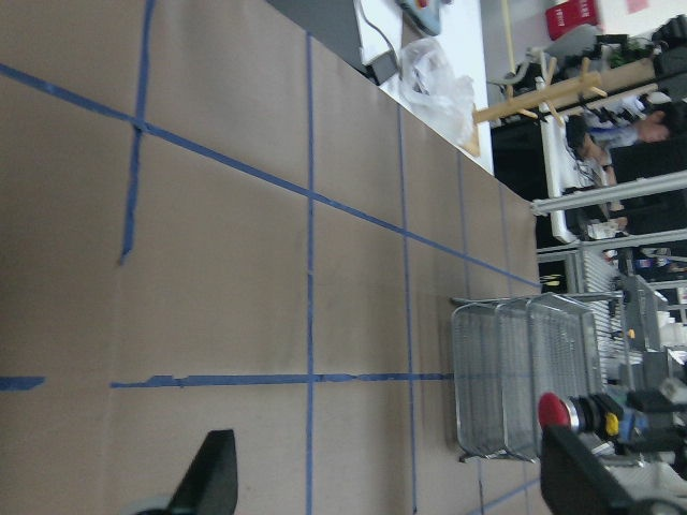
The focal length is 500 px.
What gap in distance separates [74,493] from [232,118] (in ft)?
1.183

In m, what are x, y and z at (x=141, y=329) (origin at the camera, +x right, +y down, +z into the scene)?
(-0.179, 0.061, 0.434)

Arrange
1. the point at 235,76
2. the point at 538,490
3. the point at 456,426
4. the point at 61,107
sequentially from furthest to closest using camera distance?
the point at 538,490 → the point at 456,426 → the point at 235,76 → the point at 61,107

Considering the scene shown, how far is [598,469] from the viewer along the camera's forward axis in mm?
118

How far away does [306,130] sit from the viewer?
0.567 m

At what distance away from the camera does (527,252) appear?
907 millimetres

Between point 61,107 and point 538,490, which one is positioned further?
point 538,490

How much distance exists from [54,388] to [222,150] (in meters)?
0.257

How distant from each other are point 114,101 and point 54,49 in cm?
5.6

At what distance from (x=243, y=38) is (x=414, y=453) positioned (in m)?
0.552

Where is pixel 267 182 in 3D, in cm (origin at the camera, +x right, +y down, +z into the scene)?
(-8.3, -8.1, 52.7)

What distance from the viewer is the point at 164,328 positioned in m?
0.448

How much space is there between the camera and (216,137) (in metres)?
0.489

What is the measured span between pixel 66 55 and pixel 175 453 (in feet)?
1.156

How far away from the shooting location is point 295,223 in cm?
55.0

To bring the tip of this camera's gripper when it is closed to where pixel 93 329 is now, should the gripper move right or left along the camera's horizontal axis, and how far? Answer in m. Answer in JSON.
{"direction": "left", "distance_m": 0.220}

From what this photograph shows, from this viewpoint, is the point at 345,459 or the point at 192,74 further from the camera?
the point at 345,459

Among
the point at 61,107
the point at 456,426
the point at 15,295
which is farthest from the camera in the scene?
the point at 456,426

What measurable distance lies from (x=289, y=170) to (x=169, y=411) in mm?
273

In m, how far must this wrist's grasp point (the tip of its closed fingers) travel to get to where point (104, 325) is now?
0.332

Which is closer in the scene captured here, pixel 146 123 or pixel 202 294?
pixel 146 123

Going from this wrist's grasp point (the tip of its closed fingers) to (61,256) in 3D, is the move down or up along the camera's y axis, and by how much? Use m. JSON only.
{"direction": "up", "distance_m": 0.059}

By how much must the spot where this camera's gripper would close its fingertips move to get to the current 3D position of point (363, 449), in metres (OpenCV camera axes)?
(0.008, 0.173, 0.445)

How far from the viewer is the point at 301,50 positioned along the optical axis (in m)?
0.570

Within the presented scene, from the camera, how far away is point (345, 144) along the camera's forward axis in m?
0.608

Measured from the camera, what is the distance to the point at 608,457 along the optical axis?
2.192 ft

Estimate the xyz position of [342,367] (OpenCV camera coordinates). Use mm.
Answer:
(-4, 128, 588)
